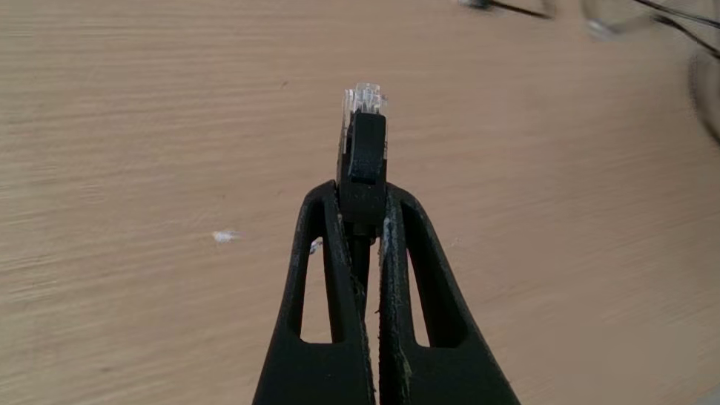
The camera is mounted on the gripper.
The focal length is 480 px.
| the spot at pixel (x=607, y=38) z distance from camera (mm) | 517 |
| distance camera to the spot at pixel (x=68, y=370) (mm) | 234 |
| the spot at pixel (x=245, y=386) distance from viewpoint (mm) | 268 |
| lens-to-spot at pixel (x=290, y=44) distance (mm) | 356 |
| the spot at pixel (x=271, y=138) z-depth (mm) | 325 |
| farther from lens, the spot at pixel (x=219, y=142) or the spot at pixel (x=623, y=360) | spot at pixel (x=623, y=360) |
| 3D dist the spot at pixel (x=219, y=142) to the spot at pixel (x=68, y=370) (mm) | 159 |
